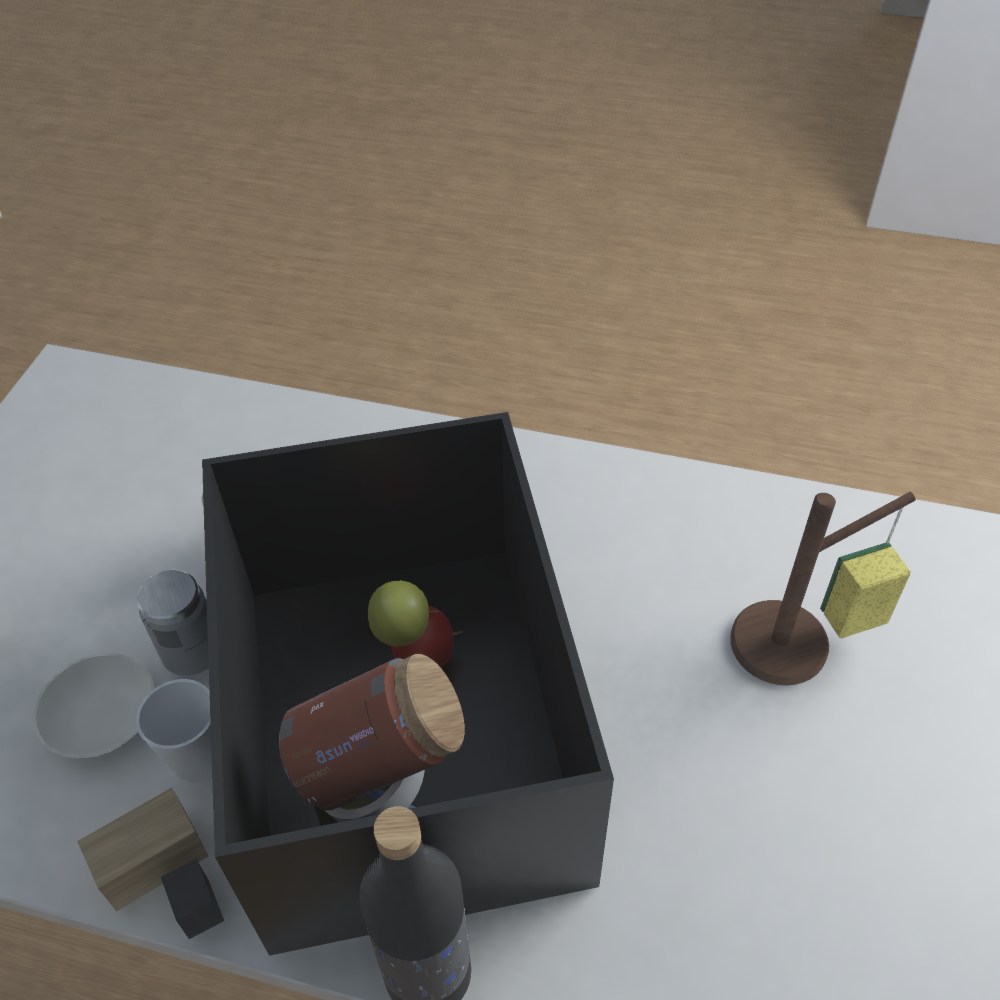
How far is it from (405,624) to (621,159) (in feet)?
7.96

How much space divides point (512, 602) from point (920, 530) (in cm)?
47.9

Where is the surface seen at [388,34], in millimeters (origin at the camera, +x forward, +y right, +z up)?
(3661, -373, 1558)

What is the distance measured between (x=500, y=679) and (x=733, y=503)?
14.27 inches

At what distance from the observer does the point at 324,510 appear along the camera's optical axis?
3.702 feet

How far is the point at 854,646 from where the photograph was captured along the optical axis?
1.16 metres

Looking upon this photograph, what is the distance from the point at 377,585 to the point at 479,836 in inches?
16.24

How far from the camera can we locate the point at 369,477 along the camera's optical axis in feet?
3.62

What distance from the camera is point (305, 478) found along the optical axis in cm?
108.7

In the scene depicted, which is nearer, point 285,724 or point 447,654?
point 285,724

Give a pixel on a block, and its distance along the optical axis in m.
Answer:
(141,849), 0.970 m

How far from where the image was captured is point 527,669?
1.14 m

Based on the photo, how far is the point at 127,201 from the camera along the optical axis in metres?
3.07

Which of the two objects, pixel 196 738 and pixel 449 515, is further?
pixel 449 515

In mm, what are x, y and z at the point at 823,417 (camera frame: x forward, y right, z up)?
(2477, 733, 187)

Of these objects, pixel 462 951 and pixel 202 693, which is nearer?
pixel 462 951

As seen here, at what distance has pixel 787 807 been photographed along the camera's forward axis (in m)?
1.04

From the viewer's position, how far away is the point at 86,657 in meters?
1.13

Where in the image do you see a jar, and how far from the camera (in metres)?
(371, 732), 0.837 metres
